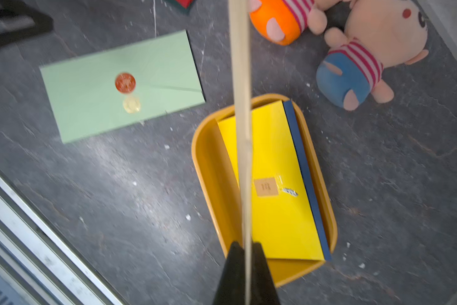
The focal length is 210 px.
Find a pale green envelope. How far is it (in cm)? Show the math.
Pixel: (85, 96)
Edge pixels: (51, 105), (195, 66)
Apparent span = √((195 − 51)² + (105 − 66)²) = 149 px
Real span ≈ 21.9 cm
Distance = focal length × real span / apparent span = 210 × 21.9 / 149 = 30.9 cm
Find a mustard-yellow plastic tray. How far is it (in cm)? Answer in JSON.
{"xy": [208, 151], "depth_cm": 33.0}
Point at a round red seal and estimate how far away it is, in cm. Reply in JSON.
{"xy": [125, 79], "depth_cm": 32.8}
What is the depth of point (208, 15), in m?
0.346
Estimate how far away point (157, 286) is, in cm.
33.7
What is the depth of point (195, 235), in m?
0.344
